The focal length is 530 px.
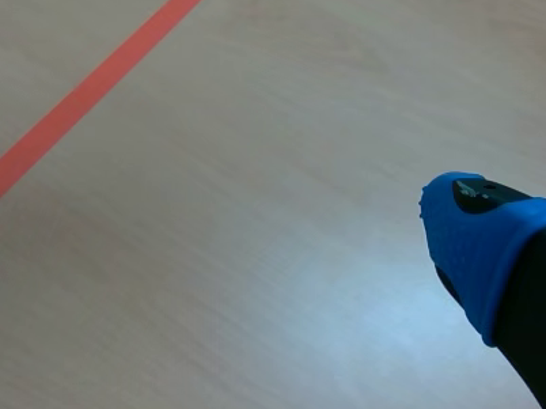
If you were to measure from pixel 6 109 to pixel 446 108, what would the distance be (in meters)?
0.315

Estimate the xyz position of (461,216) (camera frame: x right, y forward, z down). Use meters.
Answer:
(0.035, 0.100, 0.002)

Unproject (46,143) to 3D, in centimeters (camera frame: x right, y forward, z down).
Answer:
(-14.8, 34.0, -4.0)

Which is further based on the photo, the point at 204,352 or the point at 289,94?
the point at 289,94

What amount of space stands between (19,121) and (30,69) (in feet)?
0.151

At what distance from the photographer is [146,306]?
300mm

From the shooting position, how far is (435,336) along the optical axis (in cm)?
31.4

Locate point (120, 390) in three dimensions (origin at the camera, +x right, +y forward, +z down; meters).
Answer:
(-0.079, 0.277, 0.097)

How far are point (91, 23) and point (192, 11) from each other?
79 mm

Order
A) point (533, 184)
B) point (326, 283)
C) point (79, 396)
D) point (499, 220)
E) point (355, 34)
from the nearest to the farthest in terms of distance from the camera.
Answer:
point (499, 220) → point (79, 396) → point (326, 283) → point (533, 184) → point (355, 34)

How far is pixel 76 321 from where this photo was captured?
0.291 meters

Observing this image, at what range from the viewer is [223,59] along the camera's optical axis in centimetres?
39.7

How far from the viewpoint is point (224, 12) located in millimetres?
421

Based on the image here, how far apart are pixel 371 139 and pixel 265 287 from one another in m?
0.136

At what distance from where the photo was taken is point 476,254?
9.7 cm

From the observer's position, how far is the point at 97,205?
0.325 metres

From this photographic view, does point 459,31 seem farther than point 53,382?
Yes

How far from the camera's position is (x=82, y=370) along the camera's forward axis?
279 mm

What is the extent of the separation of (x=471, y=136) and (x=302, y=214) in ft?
0.485

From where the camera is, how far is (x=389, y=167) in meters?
0.368

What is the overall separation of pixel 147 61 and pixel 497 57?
0.283 m

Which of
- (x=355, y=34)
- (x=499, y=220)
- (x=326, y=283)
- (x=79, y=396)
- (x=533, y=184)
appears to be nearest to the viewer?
(x=499, y=220)

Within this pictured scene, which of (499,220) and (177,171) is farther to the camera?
(177,171)
